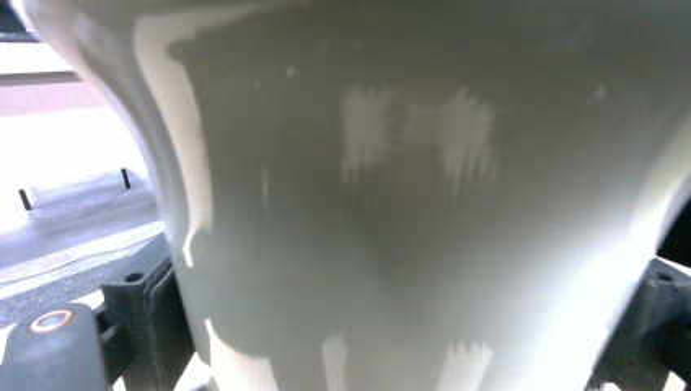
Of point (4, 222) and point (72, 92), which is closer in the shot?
point (72, 92)

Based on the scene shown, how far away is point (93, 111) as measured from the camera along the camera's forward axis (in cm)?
119.4

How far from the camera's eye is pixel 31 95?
1073 mm

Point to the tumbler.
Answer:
(424, 163)

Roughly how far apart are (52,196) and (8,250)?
0.463 meters

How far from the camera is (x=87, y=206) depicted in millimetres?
1721

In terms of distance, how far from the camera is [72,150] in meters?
1.200

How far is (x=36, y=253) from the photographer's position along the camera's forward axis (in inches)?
54.96

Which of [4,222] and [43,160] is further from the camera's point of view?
[4,222]

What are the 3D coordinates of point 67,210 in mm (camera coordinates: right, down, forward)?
(-1325, 72, 1671)

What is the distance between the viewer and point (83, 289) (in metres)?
1.242

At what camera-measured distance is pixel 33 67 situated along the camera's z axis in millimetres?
1040

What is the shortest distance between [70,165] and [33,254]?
468 millimetres

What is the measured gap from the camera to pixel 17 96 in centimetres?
105.4

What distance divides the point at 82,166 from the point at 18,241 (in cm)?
55.1

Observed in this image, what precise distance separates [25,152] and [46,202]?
30.57 inches

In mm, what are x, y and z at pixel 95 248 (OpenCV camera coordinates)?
(-1031, 217, 1446)
